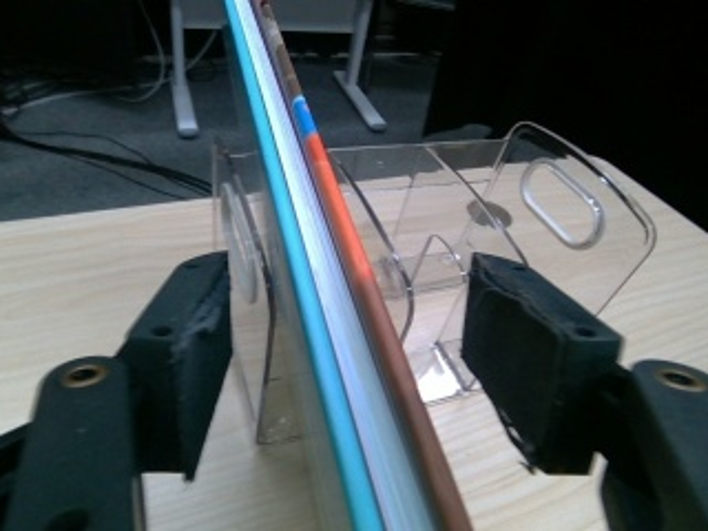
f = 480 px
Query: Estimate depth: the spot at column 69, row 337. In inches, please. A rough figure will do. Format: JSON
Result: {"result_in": 13}
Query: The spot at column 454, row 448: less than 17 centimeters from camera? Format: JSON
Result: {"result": false}
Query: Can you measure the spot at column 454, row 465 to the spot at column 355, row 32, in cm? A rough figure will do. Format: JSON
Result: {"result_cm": 204}
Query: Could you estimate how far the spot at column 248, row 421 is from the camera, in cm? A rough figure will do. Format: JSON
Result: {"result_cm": 31}
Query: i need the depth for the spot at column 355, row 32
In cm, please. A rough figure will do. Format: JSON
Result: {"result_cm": 203}
